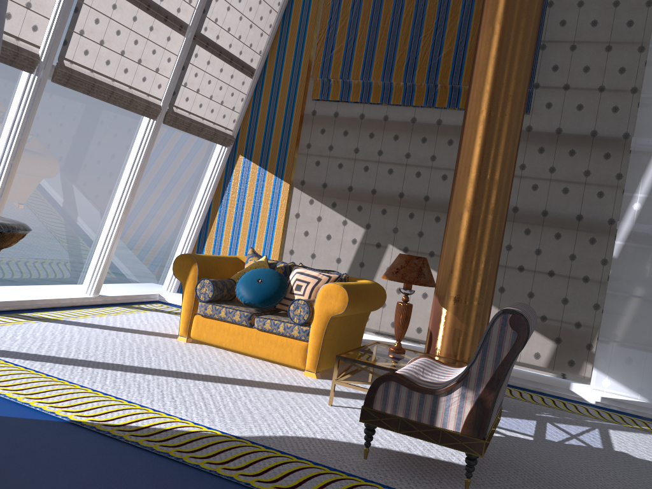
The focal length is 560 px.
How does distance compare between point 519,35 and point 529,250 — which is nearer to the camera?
point 519,35

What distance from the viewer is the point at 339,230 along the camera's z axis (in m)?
7.02

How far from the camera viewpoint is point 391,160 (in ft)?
22.3

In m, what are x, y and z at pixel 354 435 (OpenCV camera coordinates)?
(0.10, 1.15, 3.49)

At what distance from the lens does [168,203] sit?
31115 millimetres

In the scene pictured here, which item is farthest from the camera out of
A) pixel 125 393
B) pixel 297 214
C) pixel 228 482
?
pixel 297 214

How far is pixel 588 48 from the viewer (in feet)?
19.8

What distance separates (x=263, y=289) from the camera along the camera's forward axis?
16.6 feet

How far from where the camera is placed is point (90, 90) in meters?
5.31

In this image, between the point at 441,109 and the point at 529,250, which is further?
the point at 441,109

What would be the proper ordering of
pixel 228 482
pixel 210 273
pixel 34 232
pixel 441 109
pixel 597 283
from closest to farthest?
1. pixel 228 482
2. pixel 210 273
3. pixel 597 283
4. pixel 441 109
5. pixel 34 232

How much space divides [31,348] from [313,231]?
12.0ft

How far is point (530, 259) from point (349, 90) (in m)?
2.96

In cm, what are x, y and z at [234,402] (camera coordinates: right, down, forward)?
(-69, 101, 375)

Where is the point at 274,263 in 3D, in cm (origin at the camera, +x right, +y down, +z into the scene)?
(-63, 13, 560)

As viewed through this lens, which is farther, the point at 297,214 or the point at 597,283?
the point at 297,214

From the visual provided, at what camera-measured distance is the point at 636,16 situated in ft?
19.3

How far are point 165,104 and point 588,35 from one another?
4624mm

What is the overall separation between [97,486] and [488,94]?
3904 millimetres

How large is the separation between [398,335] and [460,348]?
0.57 m

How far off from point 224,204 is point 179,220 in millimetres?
25326

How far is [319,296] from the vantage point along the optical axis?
186 inches

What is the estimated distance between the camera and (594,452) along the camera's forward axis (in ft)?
12.9
